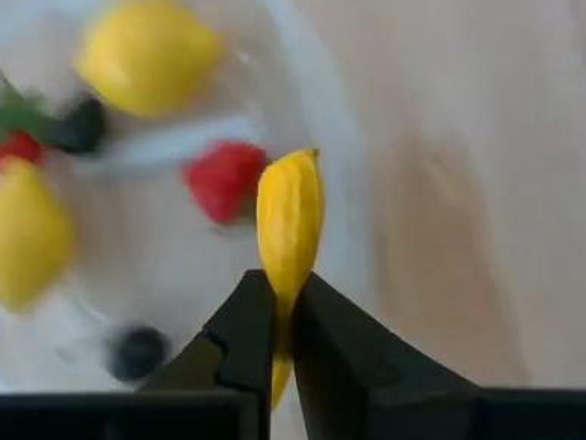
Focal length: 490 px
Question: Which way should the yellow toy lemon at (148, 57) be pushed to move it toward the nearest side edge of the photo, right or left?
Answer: Left.

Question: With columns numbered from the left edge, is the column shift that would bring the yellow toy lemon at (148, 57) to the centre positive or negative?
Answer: Positive.

